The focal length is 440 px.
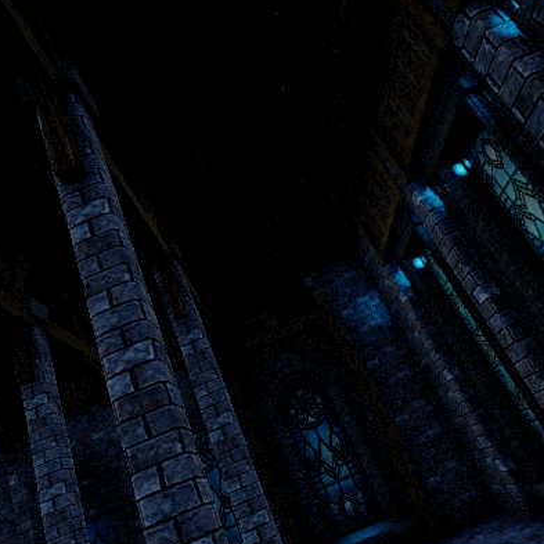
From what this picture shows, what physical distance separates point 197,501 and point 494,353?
6.02 metres

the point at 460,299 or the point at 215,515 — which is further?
the point at 460,299

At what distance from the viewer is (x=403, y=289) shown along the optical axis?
10.1m

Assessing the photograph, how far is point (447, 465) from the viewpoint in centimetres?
991

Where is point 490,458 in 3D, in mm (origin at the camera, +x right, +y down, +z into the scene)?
(4379, 3787, 8716)

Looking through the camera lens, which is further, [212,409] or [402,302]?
[402,302]

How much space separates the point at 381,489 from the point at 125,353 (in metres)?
8.17

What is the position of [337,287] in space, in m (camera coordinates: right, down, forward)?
(1.75, 0.48, 12.17)

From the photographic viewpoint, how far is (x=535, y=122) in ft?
15.4

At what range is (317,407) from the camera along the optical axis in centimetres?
1114

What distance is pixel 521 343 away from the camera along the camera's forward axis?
638cm

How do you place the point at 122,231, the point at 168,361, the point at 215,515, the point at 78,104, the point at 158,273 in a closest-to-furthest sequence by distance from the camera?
the point at 215,515, the point at 168,361, the point at 122,231, the point at 78,104, the point at 158,273

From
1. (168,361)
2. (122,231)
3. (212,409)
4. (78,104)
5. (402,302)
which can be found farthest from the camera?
(402,302)

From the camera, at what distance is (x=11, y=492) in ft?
34.3

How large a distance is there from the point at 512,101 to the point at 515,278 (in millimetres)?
2390

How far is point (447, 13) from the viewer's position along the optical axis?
17.7 ft

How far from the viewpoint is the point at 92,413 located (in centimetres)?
1123

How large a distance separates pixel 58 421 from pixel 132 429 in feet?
17.4

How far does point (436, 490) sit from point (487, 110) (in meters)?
8.05

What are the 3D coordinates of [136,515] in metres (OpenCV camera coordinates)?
(-3.27, 5.89, 10.00)

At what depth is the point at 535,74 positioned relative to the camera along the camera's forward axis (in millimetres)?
4585

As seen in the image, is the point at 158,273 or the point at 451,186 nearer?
the point at 451,186

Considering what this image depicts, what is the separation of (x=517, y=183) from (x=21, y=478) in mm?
12362
